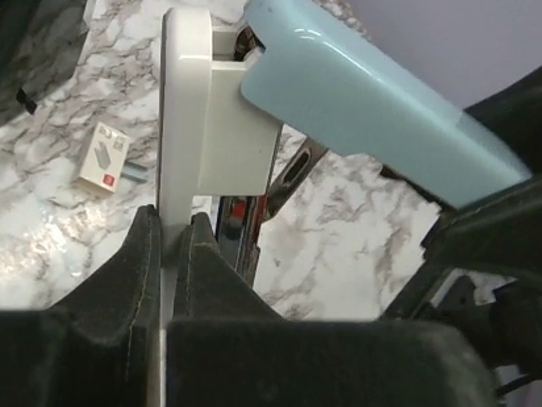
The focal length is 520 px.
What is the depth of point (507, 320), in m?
0.498
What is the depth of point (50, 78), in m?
0.386
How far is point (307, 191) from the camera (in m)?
0.542
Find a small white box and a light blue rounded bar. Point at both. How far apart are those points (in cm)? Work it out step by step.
Small white box: at (104, 160), depth ≈ 40.0 cm
Light blue rounded bar: at (320, 79), depth ≈ 11.0 cm
Offset in the image plane ≈ 10.1 cm
Depth offset = 40.0 - 11.0 = 29.0 cm
Total distance = sqrt(offset in the image plane^2 + depth offset^2) = sqrt(10.1^2 + 29.0^2) = 30.7 cm
